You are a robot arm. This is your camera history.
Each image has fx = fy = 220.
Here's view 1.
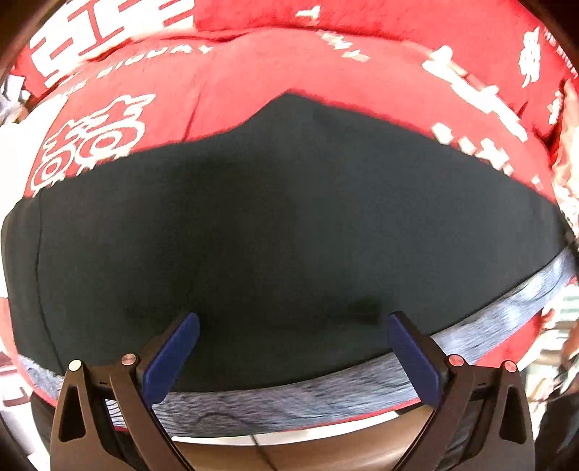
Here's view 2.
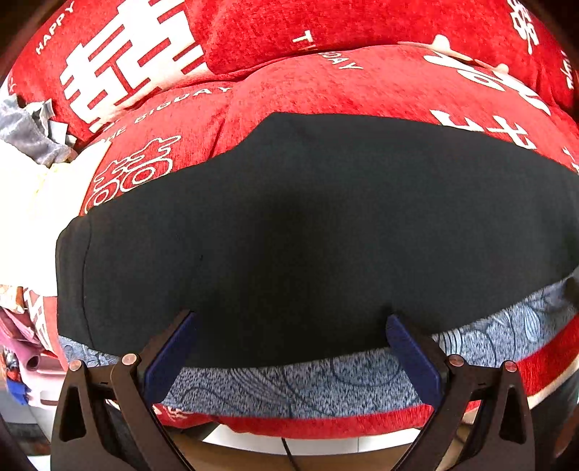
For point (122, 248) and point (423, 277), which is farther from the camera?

point (122, 248)

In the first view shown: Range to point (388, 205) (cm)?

11.8

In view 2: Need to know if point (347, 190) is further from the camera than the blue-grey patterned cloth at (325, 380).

Yep.

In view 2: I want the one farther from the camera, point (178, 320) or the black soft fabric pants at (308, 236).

black soft fabric pants at (308, 236)

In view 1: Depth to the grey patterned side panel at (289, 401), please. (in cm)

10.1

